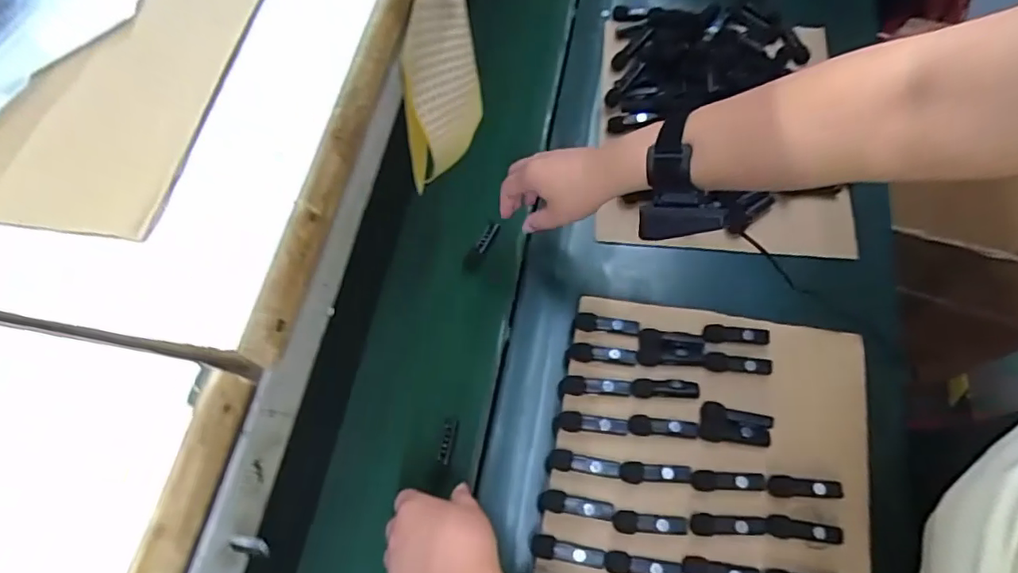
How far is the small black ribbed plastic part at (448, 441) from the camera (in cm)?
56.4
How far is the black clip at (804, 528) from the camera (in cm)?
49.5
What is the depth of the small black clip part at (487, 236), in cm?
65.6
